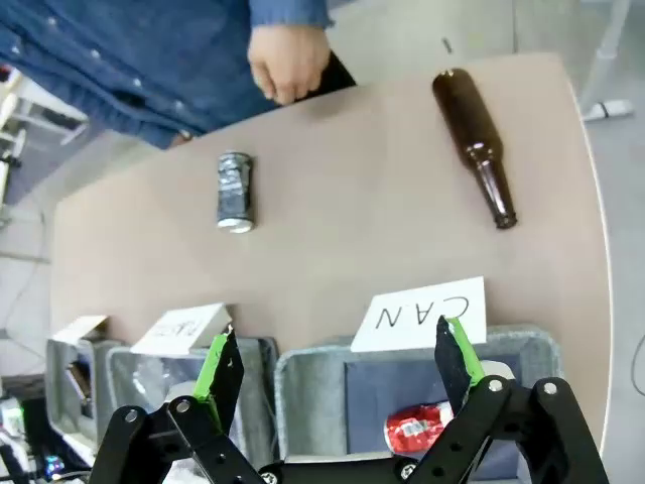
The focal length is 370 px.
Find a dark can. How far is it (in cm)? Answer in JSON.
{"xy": [236, 165], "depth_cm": 51.1}
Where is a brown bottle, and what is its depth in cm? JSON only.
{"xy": [471, 126], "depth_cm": 36.6}
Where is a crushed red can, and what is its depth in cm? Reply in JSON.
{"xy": [413, 429], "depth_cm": 35.4}
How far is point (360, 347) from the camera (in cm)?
34.1
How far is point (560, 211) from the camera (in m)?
0.359
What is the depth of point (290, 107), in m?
0.534
